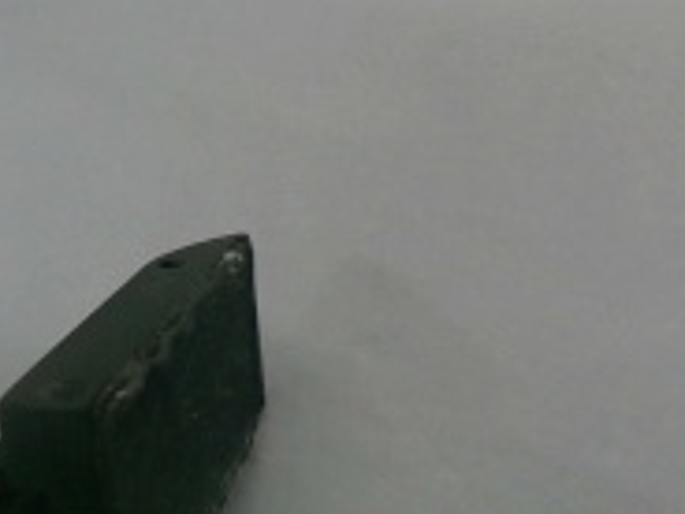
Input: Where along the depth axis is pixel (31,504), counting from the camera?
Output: 0.070 m
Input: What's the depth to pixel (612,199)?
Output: 0.126 m
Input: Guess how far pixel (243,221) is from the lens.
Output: 0.136 m
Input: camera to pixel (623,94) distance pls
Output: 0.134 m
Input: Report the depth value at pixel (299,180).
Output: 0.138 m
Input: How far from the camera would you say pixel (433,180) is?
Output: 0.133 m
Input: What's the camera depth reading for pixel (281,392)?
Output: 0.111 m
